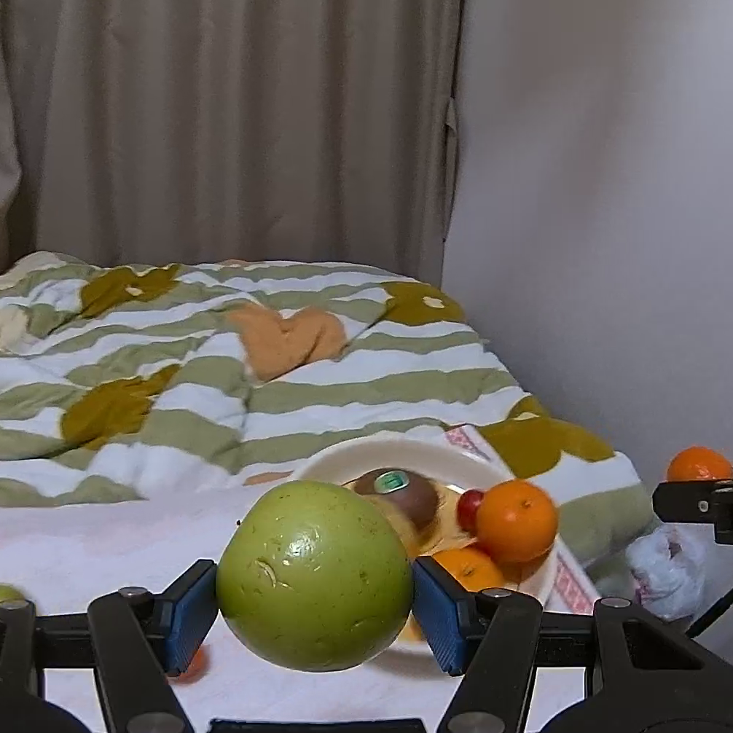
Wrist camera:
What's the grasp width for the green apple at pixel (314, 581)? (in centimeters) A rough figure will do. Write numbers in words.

five centimetres

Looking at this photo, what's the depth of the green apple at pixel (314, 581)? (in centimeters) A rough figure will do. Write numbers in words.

thirteen centimetres

